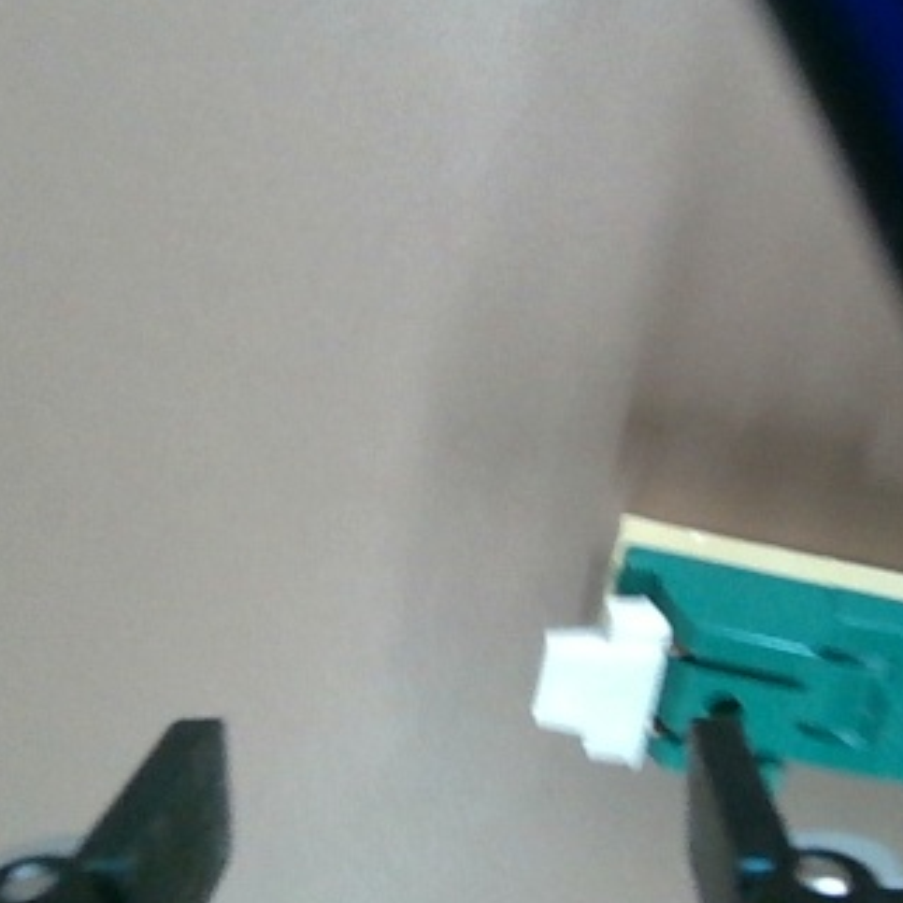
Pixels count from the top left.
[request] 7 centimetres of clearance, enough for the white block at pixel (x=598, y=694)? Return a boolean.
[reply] true
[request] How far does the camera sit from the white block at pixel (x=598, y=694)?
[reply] Depth: 0.256 metres.
